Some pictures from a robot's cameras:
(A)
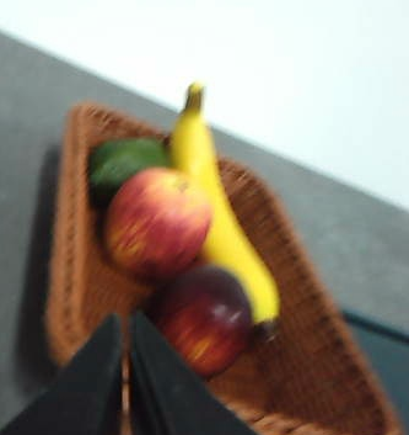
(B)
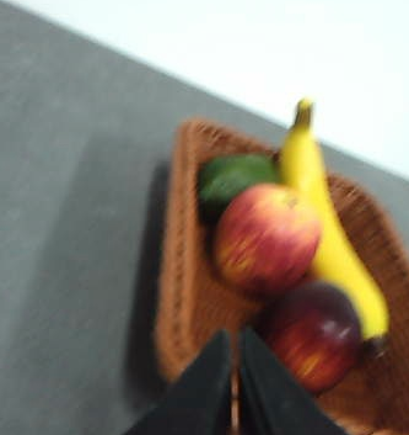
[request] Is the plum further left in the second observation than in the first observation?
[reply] no
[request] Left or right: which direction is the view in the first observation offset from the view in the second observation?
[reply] right
